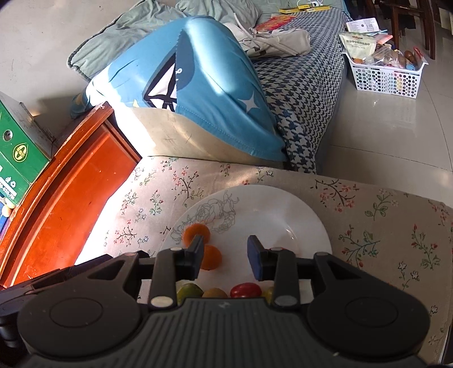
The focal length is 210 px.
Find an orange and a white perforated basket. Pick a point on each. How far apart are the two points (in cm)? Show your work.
Orange: pixel (210, 258), depth ≈ 22.0 cm
White perforated basket: pixel (385, 76), depth ≈ 65.0 cm
Offset across the image ≈ 97.0 cm
Depth offset = 65.0 - 22.0 = 43.0 cm
Total distance = √(offset across the image² + depth offset²) = √(97.0² + 43.0²) = 106.1 cm
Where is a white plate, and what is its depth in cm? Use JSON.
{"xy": [269, 215], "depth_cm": 23.5}
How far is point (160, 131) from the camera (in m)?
0.35
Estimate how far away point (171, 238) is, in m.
0.27
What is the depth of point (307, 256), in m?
0.19
